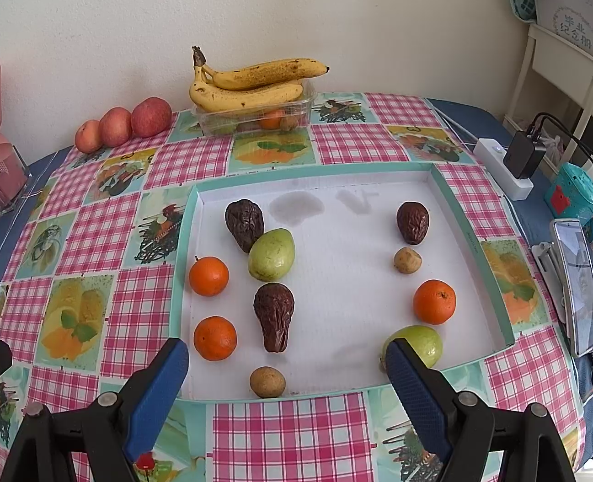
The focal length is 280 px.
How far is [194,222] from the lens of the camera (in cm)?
29.2

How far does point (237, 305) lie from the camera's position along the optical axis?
242mm

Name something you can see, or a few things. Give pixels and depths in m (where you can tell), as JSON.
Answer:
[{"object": "power strip", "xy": [504, 168], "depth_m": 0.326}, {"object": "white tray", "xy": [354, 272], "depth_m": 0.258}, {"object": "phone", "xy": [578, 281]}]

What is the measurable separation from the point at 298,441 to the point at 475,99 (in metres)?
0.72

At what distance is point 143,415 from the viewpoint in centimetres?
6.1

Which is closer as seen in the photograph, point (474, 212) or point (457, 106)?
point (474, 212)

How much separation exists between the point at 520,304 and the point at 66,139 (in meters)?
0.90

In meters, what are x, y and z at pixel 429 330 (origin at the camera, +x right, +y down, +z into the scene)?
(0.104, 0.067, 0.193)

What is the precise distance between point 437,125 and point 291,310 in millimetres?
428

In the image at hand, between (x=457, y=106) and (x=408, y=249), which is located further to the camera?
(x=457, y=106)

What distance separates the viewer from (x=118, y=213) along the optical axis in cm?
32.7

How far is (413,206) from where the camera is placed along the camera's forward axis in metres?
0.26

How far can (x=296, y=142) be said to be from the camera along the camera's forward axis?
1.262 ft

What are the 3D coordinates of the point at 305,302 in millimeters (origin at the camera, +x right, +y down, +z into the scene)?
(8, 53, 242)

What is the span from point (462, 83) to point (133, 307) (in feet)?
2.37

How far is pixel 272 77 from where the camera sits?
1.240ft

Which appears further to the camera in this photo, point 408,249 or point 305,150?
point 305,150

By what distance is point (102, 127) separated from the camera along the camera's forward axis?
40.6 centimetres
